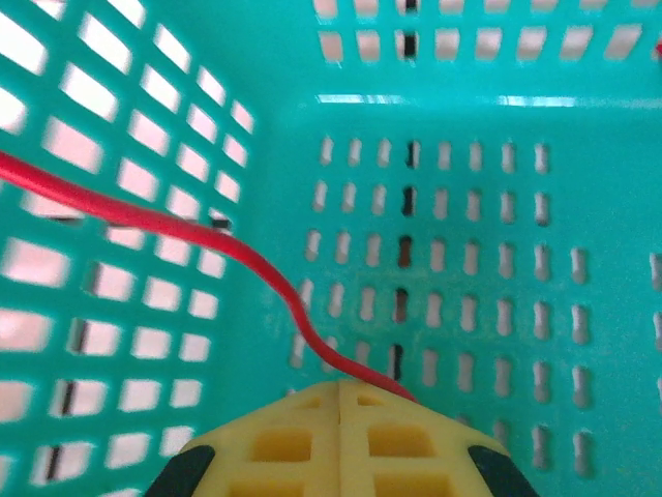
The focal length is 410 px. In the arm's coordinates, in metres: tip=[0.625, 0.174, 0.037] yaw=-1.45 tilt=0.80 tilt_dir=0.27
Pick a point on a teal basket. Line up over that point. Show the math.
Teal basket: pixel (442, 165)
Spot straight below the gripper: (348, 402)
Gap right in the picture ≈ 0.030 m
Gap up in the picture ≈ 0.064 m
Picture right, in the arm's axes = (cos(yaw), sin(yaw)) = (cos(-1.45), sin(-1.45)) = (0.121, -0.993)
Picture up, in the arm's axes = (-sin(yaw), cos(yaw)) = (0.993, 0.121)
Move = gap right × picture right + gap up × picture up = 0.030 × (0.121, -0.993) + 0.064 × (0.993, 0.121) = (0.067, -0.022) m
Target = tip + move = (0.625, 0.174) + (0.067, -0.022) = (0.692, 0.152) m
Length of the move = √(0.067² + (-0.022)²) = 0.071 m
Lined up before the move (within 0.02 m)? 0.071 ≥ 0.02, so no
